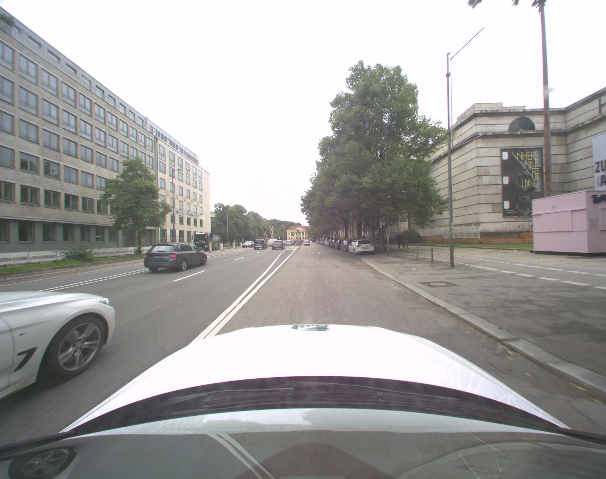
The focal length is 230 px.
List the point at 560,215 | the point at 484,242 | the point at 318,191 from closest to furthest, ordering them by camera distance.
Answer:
the point at 560,215, the point at 318,191, the point at 484,242

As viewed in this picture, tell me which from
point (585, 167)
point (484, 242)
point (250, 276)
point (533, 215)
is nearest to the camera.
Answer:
point (250, 276)

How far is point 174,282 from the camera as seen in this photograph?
828 centimetres

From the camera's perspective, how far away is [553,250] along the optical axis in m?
12.3

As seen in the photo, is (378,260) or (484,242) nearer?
(378,260)

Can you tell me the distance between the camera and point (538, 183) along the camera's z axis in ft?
86.8

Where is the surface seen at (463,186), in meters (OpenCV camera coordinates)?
(20.05, -6.60, 29.18)

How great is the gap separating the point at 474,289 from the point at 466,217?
2809 centimetres

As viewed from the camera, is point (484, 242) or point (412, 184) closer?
point (412, 184)

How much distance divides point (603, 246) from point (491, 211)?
17.8 metres

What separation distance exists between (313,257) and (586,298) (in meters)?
15.7

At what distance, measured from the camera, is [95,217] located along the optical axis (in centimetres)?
2793

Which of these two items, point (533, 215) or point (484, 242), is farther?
point (484, 242)

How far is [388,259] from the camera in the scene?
14.4 m

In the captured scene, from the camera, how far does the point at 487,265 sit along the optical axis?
9546 mm

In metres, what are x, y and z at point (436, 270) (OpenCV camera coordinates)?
(5.32, 1.31, 9.31)

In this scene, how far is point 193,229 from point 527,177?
58201 mm

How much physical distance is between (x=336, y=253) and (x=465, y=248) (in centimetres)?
1123

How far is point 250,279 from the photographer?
8.62m

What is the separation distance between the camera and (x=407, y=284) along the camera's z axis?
7.00 m

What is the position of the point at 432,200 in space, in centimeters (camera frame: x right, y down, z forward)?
(1147, -337, 2079)

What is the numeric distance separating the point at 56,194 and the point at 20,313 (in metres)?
32.3

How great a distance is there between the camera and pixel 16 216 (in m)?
20.3
